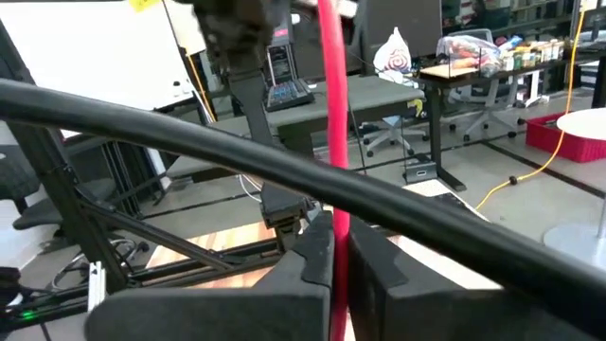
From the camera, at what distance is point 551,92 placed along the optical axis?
11.426ft

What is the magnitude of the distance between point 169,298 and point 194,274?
67.6 cm

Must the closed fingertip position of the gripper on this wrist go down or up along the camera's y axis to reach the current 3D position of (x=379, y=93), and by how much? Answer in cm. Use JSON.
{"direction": "up", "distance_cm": 26.3}

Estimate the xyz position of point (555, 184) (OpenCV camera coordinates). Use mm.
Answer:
(1663, 90, 2043)

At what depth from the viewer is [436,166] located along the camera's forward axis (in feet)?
8.090

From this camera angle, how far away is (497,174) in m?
2.310

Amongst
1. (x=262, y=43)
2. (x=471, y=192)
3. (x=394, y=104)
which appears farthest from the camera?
(x=471, y=192)

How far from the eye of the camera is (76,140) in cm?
223.3

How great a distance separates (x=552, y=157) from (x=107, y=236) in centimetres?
280.1

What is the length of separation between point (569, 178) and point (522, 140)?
78.4 centimetres

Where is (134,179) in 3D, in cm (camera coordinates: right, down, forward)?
(-157.0, 7.7, 273.9)

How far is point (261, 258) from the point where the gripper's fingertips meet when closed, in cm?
56.5

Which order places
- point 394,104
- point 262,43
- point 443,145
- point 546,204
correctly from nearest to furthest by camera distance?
point 262,43
point 394,104
point 546,204
point 443,145

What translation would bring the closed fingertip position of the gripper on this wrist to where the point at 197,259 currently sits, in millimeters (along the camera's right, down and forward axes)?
(-232, 156, 495)

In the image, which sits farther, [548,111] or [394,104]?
[548,111]

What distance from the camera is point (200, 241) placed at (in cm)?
78.0

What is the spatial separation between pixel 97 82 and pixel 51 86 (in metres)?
0.307

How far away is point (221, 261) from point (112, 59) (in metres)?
2.554

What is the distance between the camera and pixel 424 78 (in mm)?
2221

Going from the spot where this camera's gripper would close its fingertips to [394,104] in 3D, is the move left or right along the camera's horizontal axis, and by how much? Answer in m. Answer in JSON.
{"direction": "right", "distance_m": 0.233}

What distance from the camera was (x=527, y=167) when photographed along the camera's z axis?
7.589 ft

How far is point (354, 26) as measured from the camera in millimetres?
226

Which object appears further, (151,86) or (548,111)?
(548,111)

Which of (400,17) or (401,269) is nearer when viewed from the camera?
(401,269)

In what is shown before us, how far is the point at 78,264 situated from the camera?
203.6cm

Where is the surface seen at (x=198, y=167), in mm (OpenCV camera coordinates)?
(-326, -11, 899)

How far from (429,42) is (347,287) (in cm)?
366.5
